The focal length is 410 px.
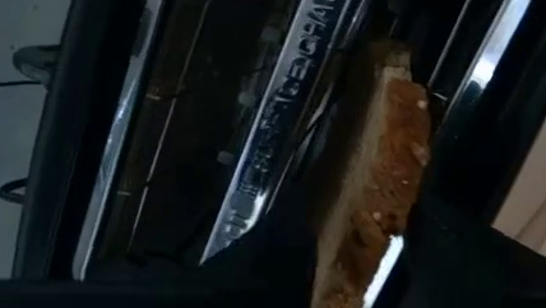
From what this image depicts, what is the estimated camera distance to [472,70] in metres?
0.077

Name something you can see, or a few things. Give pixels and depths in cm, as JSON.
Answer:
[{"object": "toast slice", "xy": [380, 175], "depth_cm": 8.1}]

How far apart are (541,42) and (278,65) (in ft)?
0.176

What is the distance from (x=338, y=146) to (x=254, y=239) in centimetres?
3.3

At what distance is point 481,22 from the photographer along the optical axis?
78mm

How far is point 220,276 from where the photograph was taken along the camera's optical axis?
6.3 cm

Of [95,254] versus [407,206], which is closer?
[407,206]

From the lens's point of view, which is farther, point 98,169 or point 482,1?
point 98,169

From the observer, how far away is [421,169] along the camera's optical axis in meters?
0.081

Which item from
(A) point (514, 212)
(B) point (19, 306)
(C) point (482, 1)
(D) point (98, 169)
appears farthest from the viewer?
(A) point (514, 212)

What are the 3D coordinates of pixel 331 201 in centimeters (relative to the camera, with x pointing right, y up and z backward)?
(1.4, -1.1, -9.6)

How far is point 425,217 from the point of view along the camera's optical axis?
0.279 feet

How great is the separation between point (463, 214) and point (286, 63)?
1.91 inches

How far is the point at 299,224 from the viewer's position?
0.264 ft

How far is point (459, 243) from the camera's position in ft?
0.229

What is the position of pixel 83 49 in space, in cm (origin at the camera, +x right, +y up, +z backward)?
(-4.0, 2.3, -9.4)

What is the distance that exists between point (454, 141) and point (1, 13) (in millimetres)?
1384

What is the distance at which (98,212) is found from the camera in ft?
0.365
